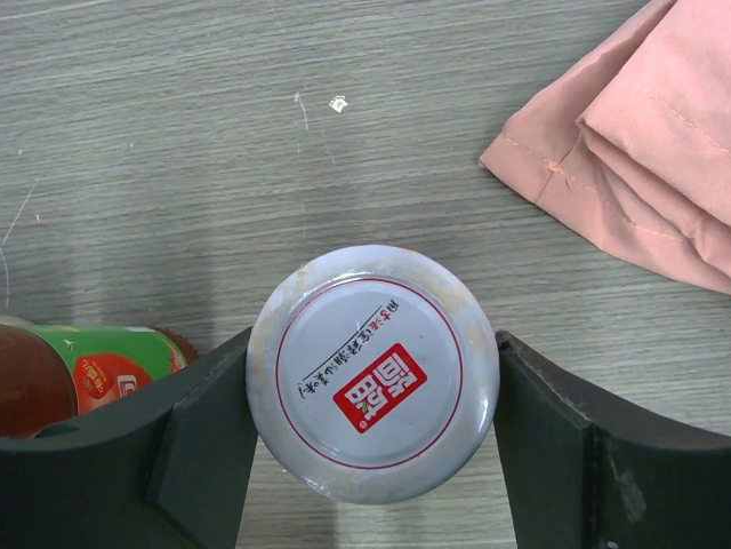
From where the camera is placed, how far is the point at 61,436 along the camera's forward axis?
0.07 metres

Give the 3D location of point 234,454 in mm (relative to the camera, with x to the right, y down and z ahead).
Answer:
(-30, 42, 115)

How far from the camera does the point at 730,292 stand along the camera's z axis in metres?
0.19

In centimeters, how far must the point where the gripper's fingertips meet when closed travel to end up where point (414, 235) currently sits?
7.7

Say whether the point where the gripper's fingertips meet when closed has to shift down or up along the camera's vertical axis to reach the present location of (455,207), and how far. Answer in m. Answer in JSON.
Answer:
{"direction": "up", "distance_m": 0.049}

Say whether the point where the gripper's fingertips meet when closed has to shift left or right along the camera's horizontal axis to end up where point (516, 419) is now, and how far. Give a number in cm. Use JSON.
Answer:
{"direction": "right", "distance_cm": 3.2}

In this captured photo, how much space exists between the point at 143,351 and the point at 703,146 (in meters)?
0.20

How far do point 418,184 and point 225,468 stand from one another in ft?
0.48

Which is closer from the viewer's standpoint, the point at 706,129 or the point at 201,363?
the point at 201,363

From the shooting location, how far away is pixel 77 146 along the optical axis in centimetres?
24.2

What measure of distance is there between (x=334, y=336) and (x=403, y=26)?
17.1 cm

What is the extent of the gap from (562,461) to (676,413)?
0.14 m

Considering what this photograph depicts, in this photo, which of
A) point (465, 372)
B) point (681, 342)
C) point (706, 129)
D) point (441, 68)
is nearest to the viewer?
point (465, 372)

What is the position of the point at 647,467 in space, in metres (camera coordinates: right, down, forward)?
(0.033, 0.023, 0.057)

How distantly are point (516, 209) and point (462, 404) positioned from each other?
0.399 feet

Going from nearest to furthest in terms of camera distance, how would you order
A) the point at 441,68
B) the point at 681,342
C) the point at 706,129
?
the point at 706,129 → the point at 681,342 → the point at 441,68

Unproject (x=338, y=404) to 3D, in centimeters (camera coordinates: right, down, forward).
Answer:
(-0.6, 3.0, 11.3)

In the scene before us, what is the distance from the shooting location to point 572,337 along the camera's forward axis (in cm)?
20.0

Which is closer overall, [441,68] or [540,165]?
[540,165]

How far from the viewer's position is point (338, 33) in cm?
23.0

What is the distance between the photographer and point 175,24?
0.24 m

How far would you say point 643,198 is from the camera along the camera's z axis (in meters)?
0.18

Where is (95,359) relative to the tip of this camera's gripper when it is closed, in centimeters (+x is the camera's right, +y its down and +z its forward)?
(-8.7, 0.7, 0.6)

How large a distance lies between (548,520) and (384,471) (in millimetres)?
37

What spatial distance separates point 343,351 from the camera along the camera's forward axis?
0.11m

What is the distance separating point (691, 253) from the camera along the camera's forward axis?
18.4cm

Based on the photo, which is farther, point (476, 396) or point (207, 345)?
point (207, 345)
